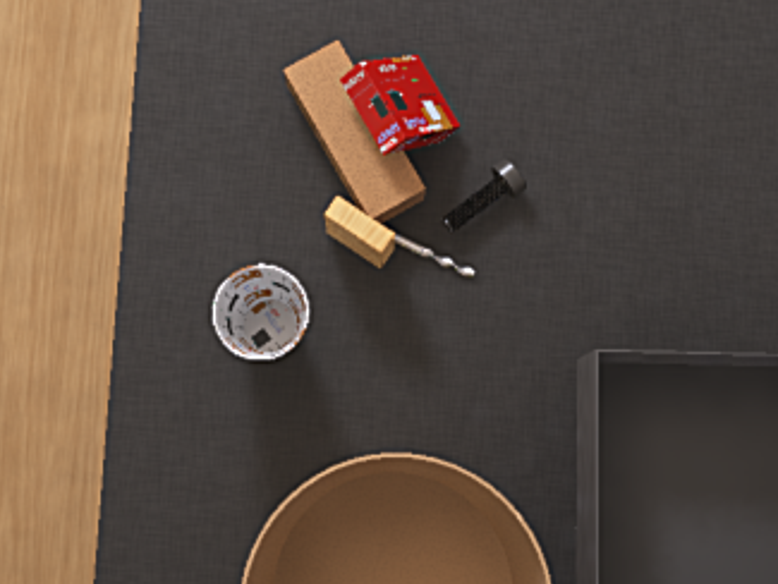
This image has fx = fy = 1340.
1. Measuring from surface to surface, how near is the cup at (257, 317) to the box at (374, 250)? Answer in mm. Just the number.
56
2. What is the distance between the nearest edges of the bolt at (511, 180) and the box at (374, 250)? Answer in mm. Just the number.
45
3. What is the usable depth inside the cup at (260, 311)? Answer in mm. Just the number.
93
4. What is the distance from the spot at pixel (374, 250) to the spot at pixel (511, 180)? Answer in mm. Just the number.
131
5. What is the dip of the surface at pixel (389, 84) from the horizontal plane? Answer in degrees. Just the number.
49
